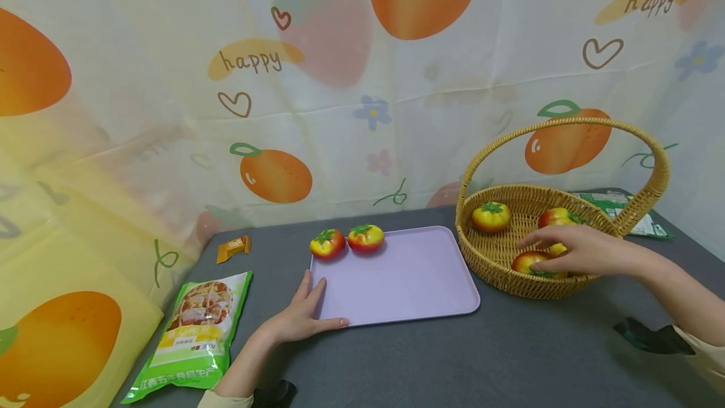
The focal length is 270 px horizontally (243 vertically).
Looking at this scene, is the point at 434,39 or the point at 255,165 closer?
the point at 434,39

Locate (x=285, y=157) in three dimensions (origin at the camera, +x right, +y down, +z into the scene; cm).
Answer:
(-17.2, -10.5, 56.1)

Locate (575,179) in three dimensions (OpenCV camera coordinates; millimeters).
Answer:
(466, -62, 618)

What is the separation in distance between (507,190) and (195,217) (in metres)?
0.71

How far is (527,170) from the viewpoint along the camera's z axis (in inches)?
23.99

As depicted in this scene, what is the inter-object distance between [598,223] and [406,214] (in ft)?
1.23

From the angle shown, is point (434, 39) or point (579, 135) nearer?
point (434, 39)

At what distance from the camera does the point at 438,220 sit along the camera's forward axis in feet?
2.31

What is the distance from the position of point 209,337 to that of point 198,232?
32.3cm

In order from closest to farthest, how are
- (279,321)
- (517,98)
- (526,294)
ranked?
(279,321)
(526,294)
(517,98)

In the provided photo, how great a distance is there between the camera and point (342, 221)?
2.363 feet

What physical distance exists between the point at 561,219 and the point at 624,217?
8.6 cm

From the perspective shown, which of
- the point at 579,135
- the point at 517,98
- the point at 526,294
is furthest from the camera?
the point at 579,135

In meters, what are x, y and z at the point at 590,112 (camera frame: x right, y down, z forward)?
(0.414, -0.190, 0.511)

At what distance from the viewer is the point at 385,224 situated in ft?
2.33

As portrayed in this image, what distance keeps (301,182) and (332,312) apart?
0.31 metres

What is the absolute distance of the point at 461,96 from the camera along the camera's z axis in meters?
0.49

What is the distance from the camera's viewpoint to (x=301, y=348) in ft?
1.44

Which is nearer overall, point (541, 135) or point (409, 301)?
point (409, 301)

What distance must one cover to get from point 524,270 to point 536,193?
0.722 ft

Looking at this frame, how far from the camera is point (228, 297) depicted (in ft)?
1.67

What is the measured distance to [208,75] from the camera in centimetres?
44.5

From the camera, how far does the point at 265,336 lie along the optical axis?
373 mm
